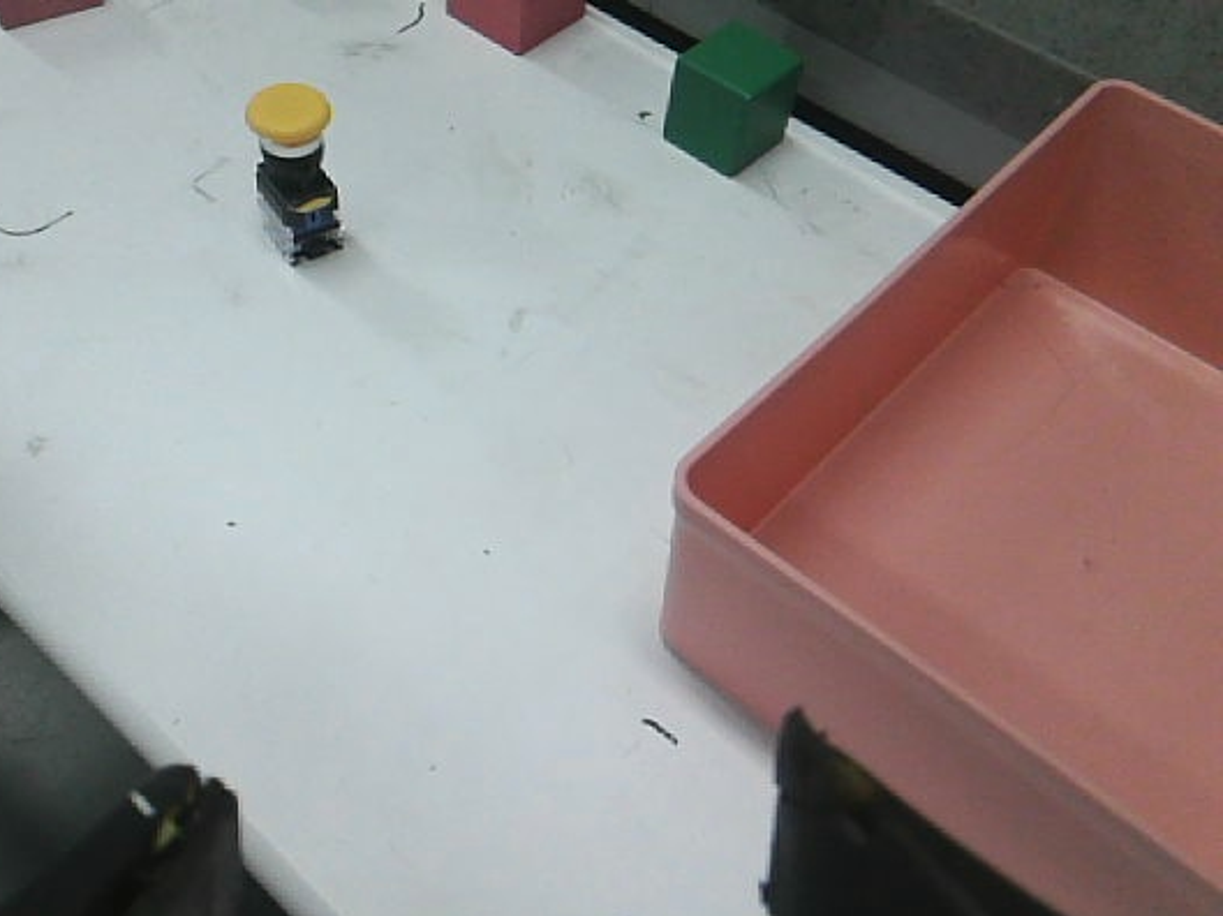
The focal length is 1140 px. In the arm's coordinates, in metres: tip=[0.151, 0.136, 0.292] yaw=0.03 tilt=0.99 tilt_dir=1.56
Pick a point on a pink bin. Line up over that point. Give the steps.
Pink bin: at (949, 542)
Spot straight below the gripper: below the picture
Offset right in the picture ~ 0.204 m
Offset up in the picture ~ 0.231 m
Picture right, in the arm's axes = (cos(yaw), sin(yaw)) = (cos(0.03), sin(0.03)) = (1.000, 0.030)
Picture up, in the arm's axes = (-sin(yaw), cos(yaw)) = (-0.030, 1.000)
Move = offset right * picture right + offset up * picture up = 0.204 * (1.000, 0.030) + 0.231 * (-0.030, 1.000) = (0.197, 0.237) m
New position = tip + move = (0.151, 0.136) + (0.197, 0.237) = (0.348, 0.373) m
Distance to move = sqrt(0.197**2 + 0.237**2) = 0.308 m
Lined up already (within 0.02 m)? 0.308 >= 0.02, so no
